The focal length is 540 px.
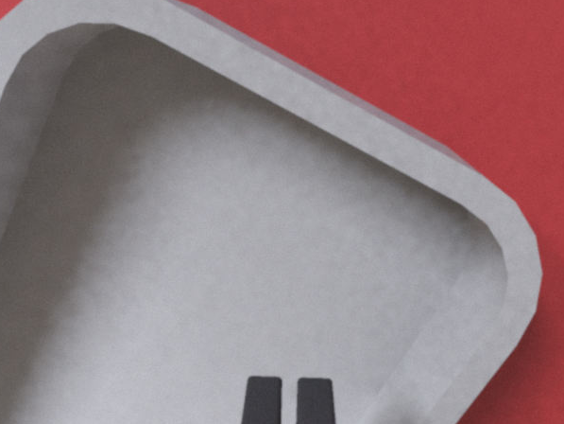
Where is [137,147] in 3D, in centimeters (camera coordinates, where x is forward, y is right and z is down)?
(13.5, -3.6, -1.6)

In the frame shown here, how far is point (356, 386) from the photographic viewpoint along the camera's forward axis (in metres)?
0.15

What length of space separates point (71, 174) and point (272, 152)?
0.05 metres

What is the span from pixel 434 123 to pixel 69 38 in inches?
3.37

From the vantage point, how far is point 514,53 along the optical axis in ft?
0.42

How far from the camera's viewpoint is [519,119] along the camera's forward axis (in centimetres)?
13.2

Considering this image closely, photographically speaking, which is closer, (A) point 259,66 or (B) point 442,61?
(A) point 259,66

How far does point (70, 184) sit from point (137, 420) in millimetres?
73

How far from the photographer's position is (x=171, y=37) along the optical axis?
0.332 feet

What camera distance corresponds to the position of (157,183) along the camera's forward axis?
0.453 feet

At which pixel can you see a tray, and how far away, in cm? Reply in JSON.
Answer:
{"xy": [224, 237], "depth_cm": 14.2}

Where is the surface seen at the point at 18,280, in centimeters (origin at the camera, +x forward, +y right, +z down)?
(14.9, -7.2, 1.9)

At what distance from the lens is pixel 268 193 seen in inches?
5.42

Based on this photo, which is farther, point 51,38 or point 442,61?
point 442,61

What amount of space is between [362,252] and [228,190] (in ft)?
0.13

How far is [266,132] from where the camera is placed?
0.13 m

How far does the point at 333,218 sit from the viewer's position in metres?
0.14

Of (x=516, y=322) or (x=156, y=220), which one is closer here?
(x=516, y=322)
